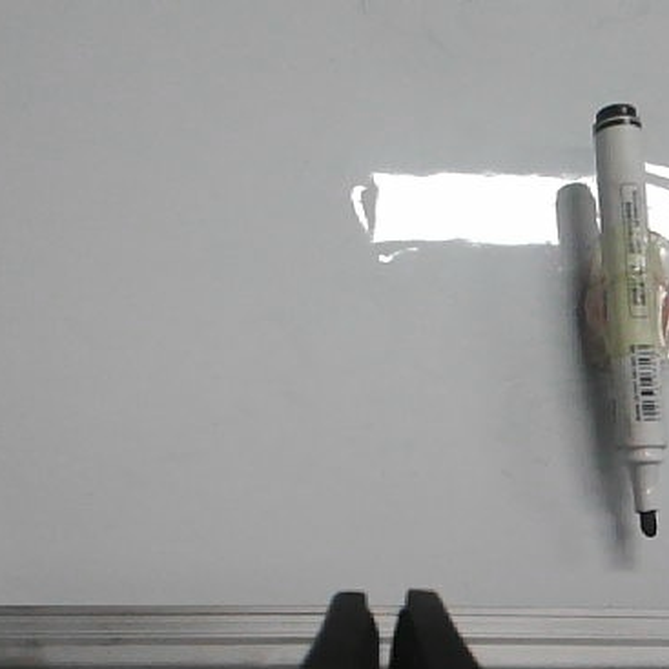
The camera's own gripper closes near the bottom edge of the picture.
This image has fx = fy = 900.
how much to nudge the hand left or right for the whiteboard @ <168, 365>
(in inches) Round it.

Just about 3 inches left.

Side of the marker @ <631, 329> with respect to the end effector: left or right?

My answer: right.

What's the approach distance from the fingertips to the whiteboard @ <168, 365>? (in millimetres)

Close to 175 millimetres.

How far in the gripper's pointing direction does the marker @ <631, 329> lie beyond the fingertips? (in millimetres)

Close to 170 millimetres.

